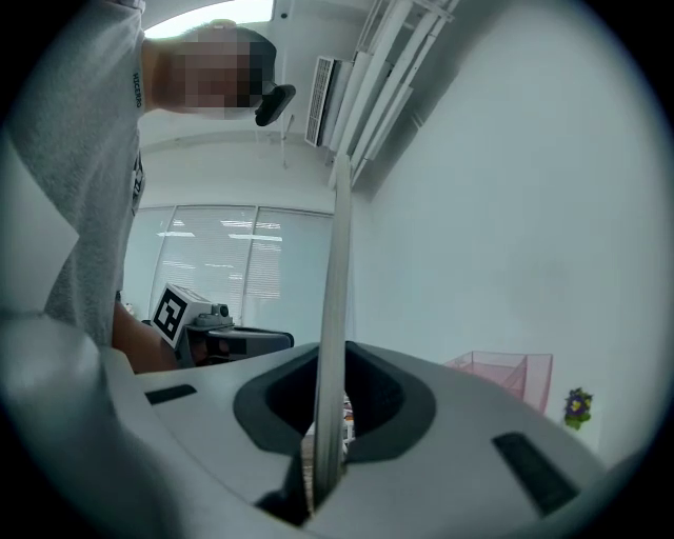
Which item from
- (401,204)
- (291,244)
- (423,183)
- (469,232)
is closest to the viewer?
(469,232)

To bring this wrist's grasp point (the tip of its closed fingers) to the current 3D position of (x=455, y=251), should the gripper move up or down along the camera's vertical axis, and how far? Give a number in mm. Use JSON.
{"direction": "up", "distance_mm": 141}

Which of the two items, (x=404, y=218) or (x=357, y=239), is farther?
(x=357, y=239)

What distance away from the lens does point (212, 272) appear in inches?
53.49

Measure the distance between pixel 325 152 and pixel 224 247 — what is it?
1877 millimetres

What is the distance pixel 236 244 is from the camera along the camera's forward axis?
1.473 metres

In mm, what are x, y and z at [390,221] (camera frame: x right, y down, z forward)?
(502, -433, 1439)

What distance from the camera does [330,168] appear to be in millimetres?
1959

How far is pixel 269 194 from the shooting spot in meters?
1.696

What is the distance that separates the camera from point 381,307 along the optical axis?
4.850 ft

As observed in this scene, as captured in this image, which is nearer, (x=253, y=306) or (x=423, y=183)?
(x=423, y=183)

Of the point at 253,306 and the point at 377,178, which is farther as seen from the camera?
the point at 377,178

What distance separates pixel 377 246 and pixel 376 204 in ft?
1.659

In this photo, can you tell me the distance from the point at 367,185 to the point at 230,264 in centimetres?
190.7

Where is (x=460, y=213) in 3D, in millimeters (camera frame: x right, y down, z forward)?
(665, -291, 708)

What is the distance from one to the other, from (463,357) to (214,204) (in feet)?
7.875

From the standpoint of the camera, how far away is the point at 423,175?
0.984 meters

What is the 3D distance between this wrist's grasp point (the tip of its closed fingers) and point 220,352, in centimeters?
15.3

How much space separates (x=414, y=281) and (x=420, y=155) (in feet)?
3.184

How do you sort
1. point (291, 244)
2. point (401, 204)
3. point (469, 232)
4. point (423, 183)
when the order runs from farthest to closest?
1. point (291, 244)
2. point (401, 204)
3. point (423, 183)
4. point (469, 232)

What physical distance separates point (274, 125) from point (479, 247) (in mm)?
2427

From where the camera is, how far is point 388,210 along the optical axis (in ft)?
4.879

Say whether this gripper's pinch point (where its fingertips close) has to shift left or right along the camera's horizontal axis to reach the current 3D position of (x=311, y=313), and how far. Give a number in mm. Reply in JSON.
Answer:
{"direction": "left", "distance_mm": 244}

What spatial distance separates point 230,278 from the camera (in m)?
1.386

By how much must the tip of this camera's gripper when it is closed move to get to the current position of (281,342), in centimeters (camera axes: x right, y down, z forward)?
(-6.4, 4.3, 7.9)

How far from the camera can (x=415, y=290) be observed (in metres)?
1.048

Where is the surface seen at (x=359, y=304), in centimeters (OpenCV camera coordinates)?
(22.8, 38.4, 158.7)
